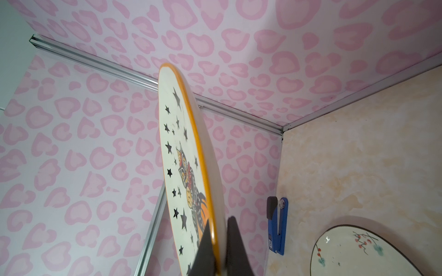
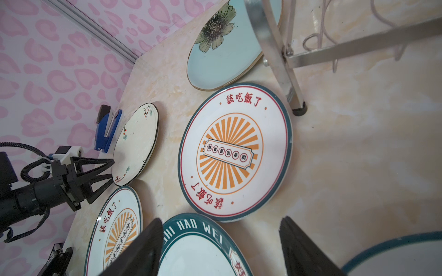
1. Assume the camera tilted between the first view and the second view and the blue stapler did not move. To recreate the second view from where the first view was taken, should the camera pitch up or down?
down
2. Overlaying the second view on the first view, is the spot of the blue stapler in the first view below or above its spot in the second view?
below
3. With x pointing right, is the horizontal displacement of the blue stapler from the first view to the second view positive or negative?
negative
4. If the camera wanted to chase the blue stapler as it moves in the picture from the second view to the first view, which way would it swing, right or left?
right
